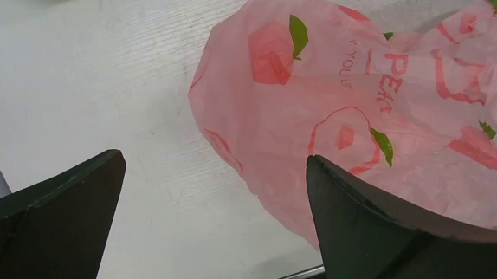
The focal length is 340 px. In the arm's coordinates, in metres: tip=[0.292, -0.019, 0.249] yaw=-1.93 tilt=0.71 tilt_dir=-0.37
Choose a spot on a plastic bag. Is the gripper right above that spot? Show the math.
Plastic bag: pixel (300, 78)
Where the gripper would land: (220, 108)
Gap right in the picture ~ 0.070 m
Gap up in the picture ~ 0.028 m
Picture right, in the arm's axes = (cos(yaw), sin(yaw)) = (cos(-1.93), sin(-1.93)) = (-0.352, -0.936)
Picture up, in the arm's axes = (-sin(yaw), cos(yaw)) = (0.936, -0.352)
Move = gap right * picture right + gap up * picture up = 0.070 * (-0.352, -0.936) + 0.028 * (0.936, -0.352) = (0.002, -0.075) m
Goal = tip + move = (0.292, -0.019) + (0.002, -0.075) = (0.294, -0.094) m
Distance to move = sqrt(0.002**2 + (-0.075)**2) = 0.075 m
Lined up (within 0.02 m)? 0.075 >= 0.02, so no
